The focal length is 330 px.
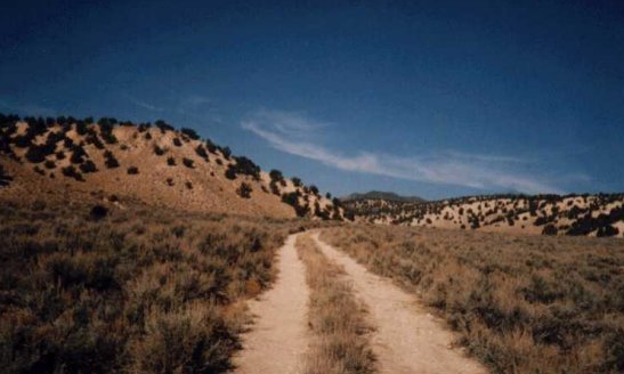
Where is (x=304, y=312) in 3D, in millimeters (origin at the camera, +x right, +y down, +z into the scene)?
(-197, 2941, 7555)

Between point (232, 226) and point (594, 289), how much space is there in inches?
621

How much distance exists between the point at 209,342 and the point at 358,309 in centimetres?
398

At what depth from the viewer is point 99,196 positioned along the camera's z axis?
36577mm

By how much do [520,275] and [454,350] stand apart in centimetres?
747

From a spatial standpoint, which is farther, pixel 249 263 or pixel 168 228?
pixel 168 228

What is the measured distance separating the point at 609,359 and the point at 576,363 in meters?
0.39

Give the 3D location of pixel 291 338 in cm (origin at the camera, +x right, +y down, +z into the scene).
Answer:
(-39, 283, 605)

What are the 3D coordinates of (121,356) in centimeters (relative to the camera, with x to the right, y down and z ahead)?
(-255, 226, 423)

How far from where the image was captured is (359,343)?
5.62 m

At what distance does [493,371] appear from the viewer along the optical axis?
487 centimetres

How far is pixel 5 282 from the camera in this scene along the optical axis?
6.13 metres

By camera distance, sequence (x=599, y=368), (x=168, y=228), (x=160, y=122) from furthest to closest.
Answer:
(x=160, y=122) → (x=168, y=228) → (x=599, y=368)

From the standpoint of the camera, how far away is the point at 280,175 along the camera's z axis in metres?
70.5

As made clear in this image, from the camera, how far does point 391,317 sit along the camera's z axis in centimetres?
768

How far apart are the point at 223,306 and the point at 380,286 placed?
17.3ft

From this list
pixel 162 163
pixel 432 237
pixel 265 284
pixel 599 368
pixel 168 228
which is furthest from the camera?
pixel 162 163

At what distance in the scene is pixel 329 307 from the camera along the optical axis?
277 inches

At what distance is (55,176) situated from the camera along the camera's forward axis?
1553 inches

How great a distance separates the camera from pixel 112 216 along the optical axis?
2082 cm

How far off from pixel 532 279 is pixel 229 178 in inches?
2069

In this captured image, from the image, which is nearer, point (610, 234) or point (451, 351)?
point (451, 351)

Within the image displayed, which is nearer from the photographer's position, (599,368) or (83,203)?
(599,368)
